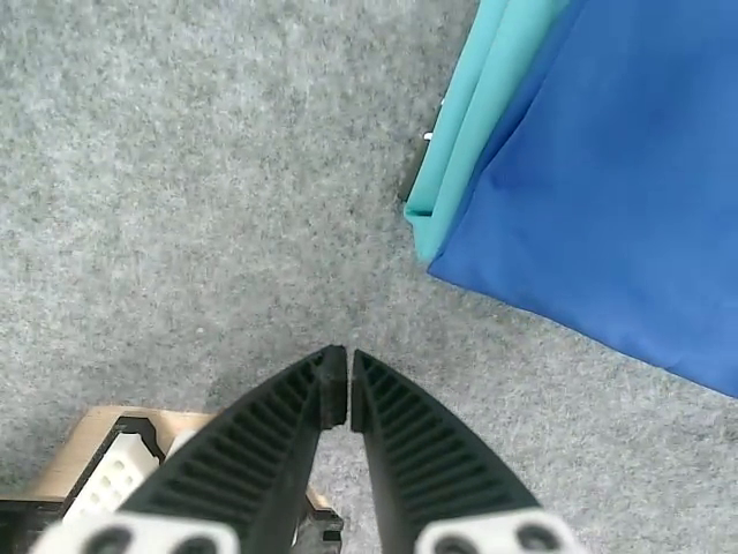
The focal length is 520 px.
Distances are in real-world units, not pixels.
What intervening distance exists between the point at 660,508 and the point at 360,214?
0.777 feet

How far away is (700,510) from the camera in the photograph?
0.965ft

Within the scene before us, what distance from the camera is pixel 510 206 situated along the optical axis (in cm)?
19.4

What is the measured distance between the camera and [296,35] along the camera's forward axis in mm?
204

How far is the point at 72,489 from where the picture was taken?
0.854 feet

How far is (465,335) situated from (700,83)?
136mm

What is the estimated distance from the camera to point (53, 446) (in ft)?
0.822

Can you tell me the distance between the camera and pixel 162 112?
0.209 m

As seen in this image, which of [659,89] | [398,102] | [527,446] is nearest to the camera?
[659,89]

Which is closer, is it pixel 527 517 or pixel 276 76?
pixel 527 517

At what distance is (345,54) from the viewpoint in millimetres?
208

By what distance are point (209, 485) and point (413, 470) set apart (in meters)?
0.035

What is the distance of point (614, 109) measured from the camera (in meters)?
0.176

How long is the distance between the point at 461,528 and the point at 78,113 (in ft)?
0.694

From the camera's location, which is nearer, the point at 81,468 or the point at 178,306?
the point at 178,306

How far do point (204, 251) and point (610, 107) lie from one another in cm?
16.9

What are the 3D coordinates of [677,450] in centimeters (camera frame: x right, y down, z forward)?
(16.0, 9.3, 28.0)

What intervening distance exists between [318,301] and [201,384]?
6.9 centimetres

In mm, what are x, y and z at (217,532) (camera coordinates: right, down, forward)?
(-24, 37, 75)

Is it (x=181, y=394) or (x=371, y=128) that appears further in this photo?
(x=181, y=394)

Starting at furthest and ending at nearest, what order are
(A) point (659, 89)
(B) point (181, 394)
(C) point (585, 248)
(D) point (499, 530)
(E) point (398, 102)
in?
(B) point (181, 394), (E) point (398, 102), (C) point (585, 248), (A) point (659, 89), (D) point (499, 530)

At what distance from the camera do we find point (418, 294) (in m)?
0.241

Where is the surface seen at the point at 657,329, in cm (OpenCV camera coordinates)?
(10.5, 2.0, 19.7)
